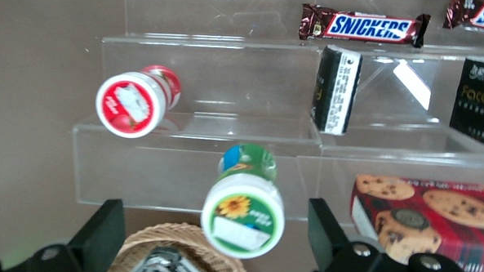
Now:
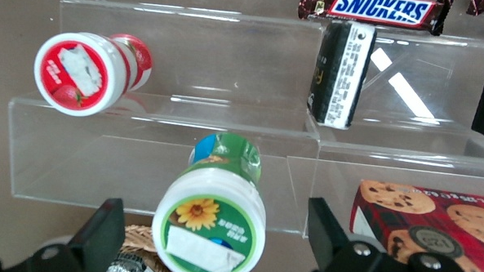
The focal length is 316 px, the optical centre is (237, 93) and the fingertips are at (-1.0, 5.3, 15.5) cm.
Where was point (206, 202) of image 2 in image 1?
[240, 199]
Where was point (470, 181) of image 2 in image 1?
[447, 171]
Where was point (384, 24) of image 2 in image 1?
[373, 41]
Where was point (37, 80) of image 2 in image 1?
[98, 112]
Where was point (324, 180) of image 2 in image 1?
[328, 174]
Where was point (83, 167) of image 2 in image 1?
[131, 177]
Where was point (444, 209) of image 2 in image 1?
[421, 194]
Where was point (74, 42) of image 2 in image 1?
[126, 82]
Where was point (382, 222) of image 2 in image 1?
[371, 207]
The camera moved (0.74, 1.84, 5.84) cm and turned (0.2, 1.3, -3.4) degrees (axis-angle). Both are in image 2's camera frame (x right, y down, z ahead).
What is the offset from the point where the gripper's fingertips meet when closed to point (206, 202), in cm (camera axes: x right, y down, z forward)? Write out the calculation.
Match in image 1: (240, 199)
Lens distortion: small
Corrected for the turn = (240, 199) rotated by (-0.2, -1.3, 3.4) degrees = (226, 200)
Shift in x = 226 - 206 = 20 px
Pixels from centre = 226 - 237 = -11 px
Depth = (focal length * move right - pixels from centre * move ahead) / shift = (316 * 0.74 - (-11) * 5.84) / 20 = (233.84 - (-64.24)) / 20 = 298.08 / 20 = 14.9 cm
Right of the camera = (x - centre x) * depth / focal length = (206 - 237) * 14.9 / 316 = -1.5 cm
Down from the camera = (y - centre y) * depth / focal length = (202 - 93) * 14.9 / 316 = 5.1 cm
From the fingertips = (right, down, depth) - fingertips = (-1.5, 5.1, 14.9) - (-1.0, 5.3, 15.5) = (-0.5, -0.2, -0.6) cm
Between the fingers? yes
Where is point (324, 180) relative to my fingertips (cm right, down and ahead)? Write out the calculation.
Match in image 1: (328, 174)
Lens distortion: small
Corrected for the turn = (328, 174) rotated by (-0.2, -1.3, 3.4) degrees = (315, 180)
Shift in x = 315 - 324 = -9 px, too small to triangulate
Depth ≈ 23.3 cm
Right of the camera = (x - centre x) * depth / focal length = (324 - 237) * 23.3 / 316 = 6.4 cm
Down from the camera = (y - centre y) * depth / focal length = (180 - 93) * 23.3 / 316 = 6.4 cm
From the fingertips = (right, down, depth) - fingertips = (6.4, 6.4, 23.3) - (-1.0, 5.3, 15.5) = (7.4, 1.1, 7.8) cm
Between the fingers? no
